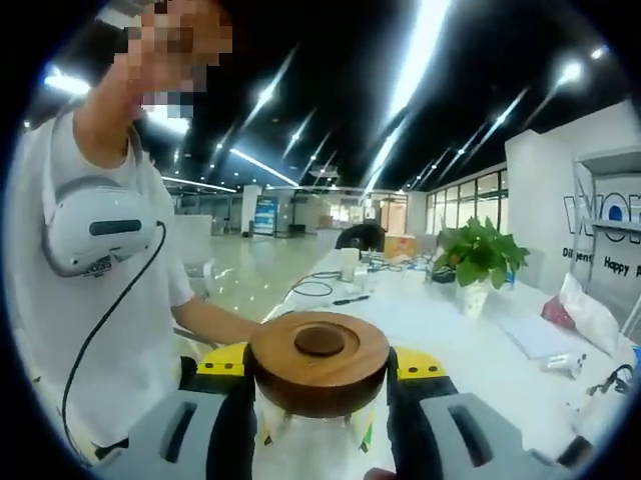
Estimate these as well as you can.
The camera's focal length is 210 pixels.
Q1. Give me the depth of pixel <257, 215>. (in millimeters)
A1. Approximately 5808 millimeters.

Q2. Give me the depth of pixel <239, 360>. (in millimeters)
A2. Approximately 80 millimeters.

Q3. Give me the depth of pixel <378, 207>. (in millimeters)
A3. Approximately 5425 millimeters.

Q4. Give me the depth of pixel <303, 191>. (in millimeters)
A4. Approximately 5661 millimeters.

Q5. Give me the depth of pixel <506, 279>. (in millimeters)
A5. Approximately 521 millimeters.

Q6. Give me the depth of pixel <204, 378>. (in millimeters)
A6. Approximately 63 millimeters.

